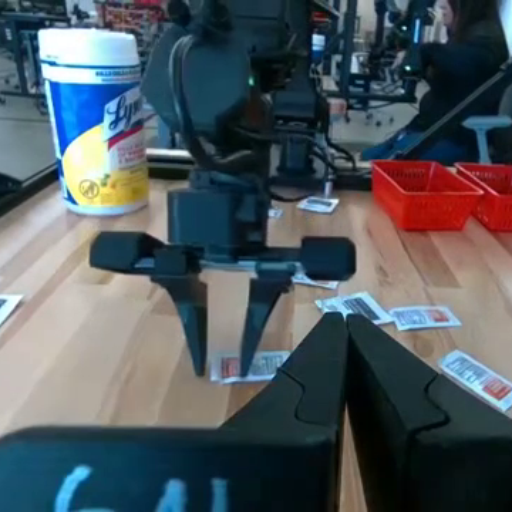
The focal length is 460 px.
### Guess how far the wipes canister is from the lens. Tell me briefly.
Relative to the camera, the wipes canister sits at a depth of 50.1 centimetres.

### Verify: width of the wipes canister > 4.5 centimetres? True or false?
true

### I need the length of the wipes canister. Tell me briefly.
At full length, the wipes canister measures close to 21.0 centimetres.

